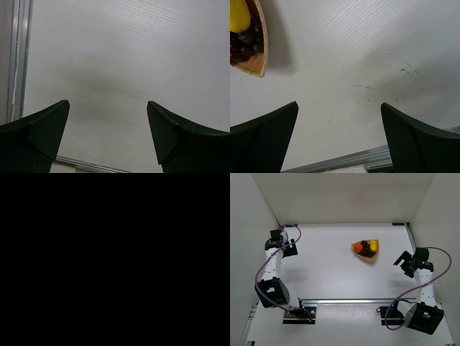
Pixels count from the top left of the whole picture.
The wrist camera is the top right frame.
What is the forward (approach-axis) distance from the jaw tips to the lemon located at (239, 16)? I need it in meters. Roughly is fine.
around 0.16 meters

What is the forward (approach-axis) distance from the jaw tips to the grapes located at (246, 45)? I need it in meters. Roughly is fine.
around 0.15 meters

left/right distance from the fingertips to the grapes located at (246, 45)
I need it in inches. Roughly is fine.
left 7 inches

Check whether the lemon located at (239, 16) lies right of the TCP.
no

